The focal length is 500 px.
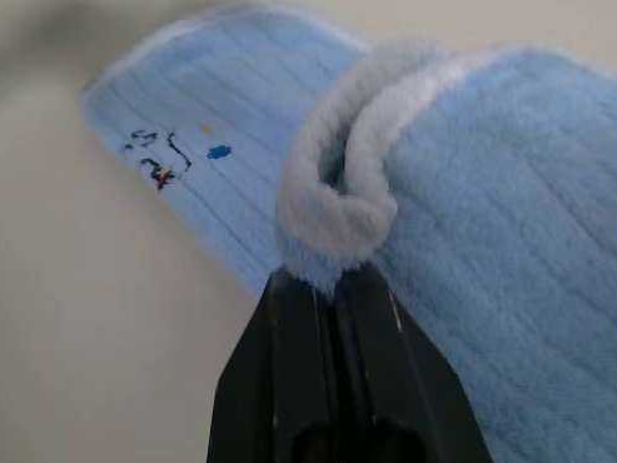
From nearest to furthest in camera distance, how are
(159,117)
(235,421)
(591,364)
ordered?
1. (235,421)
2. (591,364)
3. (159,117)

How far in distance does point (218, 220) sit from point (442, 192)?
0.086m

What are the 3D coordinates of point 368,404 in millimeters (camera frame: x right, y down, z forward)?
(7, 21, 61)

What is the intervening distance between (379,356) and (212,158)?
0.134 metres

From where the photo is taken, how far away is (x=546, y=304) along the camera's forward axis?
9.0 centimetres

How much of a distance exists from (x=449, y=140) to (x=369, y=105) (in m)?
0.018

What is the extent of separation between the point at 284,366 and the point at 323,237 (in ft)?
0.079

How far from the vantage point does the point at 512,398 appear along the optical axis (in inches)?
3.34

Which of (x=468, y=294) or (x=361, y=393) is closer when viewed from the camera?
(x=361, y=393)

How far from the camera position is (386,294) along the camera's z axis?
0.073 metres

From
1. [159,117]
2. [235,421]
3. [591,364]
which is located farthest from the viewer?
[159,117]

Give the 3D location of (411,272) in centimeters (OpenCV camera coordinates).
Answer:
(1.9, 0.8, 9.5)

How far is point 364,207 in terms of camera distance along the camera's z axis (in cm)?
8.3

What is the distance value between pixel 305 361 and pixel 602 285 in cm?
5.8

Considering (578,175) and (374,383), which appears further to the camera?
(578,175)

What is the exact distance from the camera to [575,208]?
3.80 inches

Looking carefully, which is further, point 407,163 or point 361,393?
point 407,163

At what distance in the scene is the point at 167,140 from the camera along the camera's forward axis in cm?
19.8

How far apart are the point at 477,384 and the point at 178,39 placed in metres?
0.211

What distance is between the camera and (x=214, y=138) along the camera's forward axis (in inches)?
7.51

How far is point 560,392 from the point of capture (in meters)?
0.084

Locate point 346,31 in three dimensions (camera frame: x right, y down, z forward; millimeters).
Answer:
(16, -87, 219)

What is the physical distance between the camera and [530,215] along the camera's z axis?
97 mm
